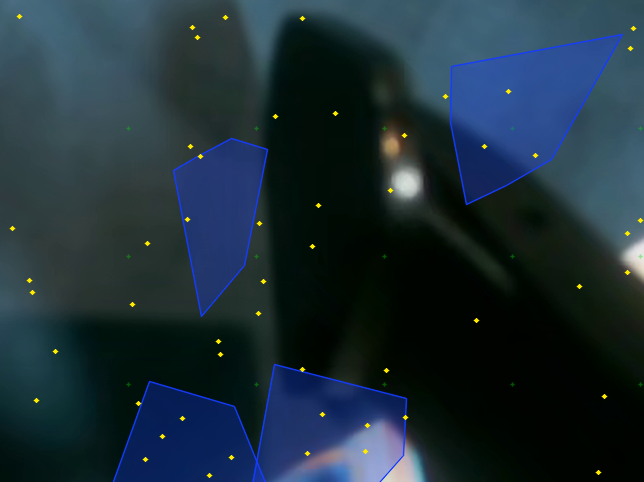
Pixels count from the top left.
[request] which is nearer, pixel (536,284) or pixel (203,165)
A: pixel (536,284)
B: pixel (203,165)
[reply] A
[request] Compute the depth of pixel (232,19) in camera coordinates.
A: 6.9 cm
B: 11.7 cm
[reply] B
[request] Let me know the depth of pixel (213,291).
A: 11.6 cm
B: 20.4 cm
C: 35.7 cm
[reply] A
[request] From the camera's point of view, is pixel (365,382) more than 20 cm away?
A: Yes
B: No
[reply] B
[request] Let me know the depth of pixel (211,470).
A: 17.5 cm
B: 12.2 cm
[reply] B
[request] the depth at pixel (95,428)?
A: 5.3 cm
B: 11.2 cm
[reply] B
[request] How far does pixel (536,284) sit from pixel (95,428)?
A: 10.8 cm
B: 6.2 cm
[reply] B
